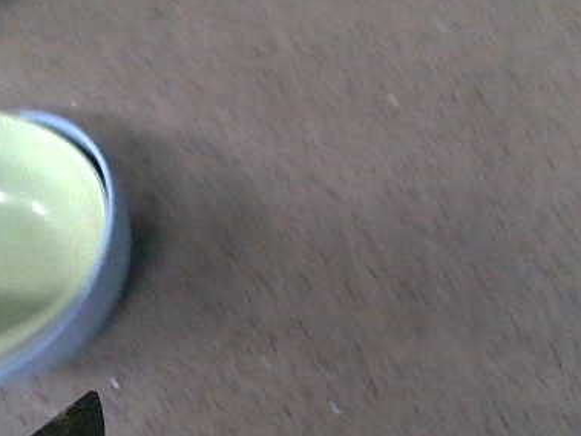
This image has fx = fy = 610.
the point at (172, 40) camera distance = 0.393 m
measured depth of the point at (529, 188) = 0.293 m
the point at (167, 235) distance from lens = 0.326 m
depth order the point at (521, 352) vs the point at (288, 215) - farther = the point at (288, 215)
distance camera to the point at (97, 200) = 0.283 m
